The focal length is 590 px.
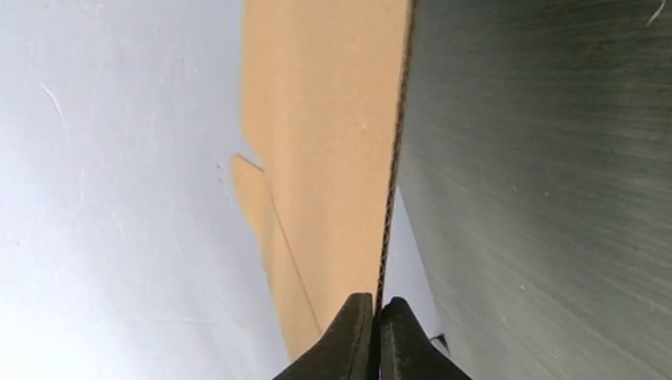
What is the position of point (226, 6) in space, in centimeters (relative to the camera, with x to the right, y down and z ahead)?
(-11.0, -18.7, 62.4)

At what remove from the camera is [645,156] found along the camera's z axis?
18.4 cm

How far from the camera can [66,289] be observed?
65.1 cm

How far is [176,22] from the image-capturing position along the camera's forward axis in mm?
620

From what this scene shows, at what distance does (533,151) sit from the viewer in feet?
0.871

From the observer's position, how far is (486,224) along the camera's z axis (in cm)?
37.0

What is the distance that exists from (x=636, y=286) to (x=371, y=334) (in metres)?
0.152

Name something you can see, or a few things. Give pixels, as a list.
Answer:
- sheet [328,68]

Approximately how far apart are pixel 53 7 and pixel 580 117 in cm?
54.7

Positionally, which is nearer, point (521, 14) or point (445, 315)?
point (521, 14)

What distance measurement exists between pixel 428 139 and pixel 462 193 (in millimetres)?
58

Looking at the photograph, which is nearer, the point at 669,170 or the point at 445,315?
the point at 669,170

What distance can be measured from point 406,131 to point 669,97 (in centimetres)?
32.6

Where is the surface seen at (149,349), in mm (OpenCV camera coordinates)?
(-215, 186, 682)

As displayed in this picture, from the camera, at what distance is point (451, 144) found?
1.265 ft

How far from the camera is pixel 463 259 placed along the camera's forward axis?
0.454 m

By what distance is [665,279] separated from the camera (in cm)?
19.4

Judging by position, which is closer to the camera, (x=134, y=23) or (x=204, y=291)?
(x=134, y=23)
